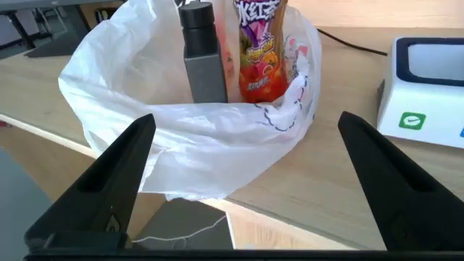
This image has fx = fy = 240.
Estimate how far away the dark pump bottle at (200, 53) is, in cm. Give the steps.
True size ≈ 3.2 cm
Endpoints: (184, 56), (220, 50)
Size in the image = √((220 - 184)² + (56 - 50)²) = 36 px
Depth = focal length · true size / size in the image = 240 · 3.2 / 36 = 21.3 cm
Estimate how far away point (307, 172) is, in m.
0.225
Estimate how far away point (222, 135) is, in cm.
20.6
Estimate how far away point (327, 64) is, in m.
0.391
